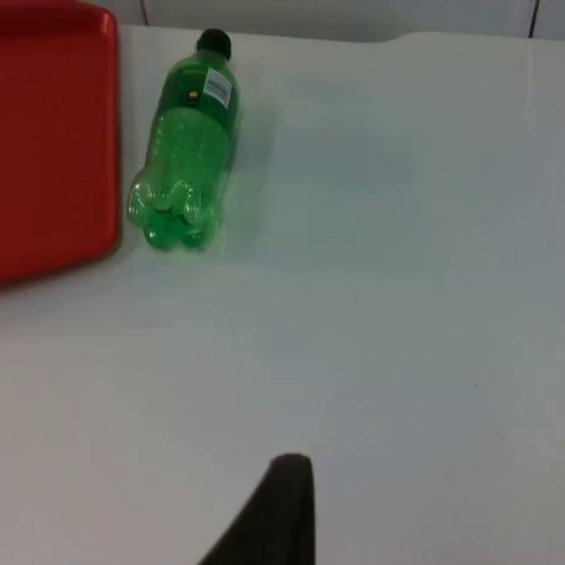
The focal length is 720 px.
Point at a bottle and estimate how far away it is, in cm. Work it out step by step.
Location: (173, 204)
Edges: (151, 131), (231, 148)
Span in pixels = √((231 − 151)² + (148 − 131)²) = 82 px
Physical span ≈ 5.9 cm
Distance = focal length × physical span ÷ span in pixels = 720 × 5.9 ÷ 82 = 51.8 cm
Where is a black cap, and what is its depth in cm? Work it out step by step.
Location: (216, 40)
Edges: (199, 37), (230, 46)
Span in pixels = √((230 − 199)² + (46 − 37)²) = 32 px
Physical span ≈ 2.7 cm
Distance = focal length × physical span ÷ span in pixels = 720 × 2.7 ÷ 32 = 60.8 cm
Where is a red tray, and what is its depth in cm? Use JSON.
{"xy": [42, 58], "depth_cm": 68.4}
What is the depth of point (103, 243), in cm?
51.3
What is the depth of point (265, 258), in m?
0.519
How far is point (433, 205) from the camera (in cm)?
55.2
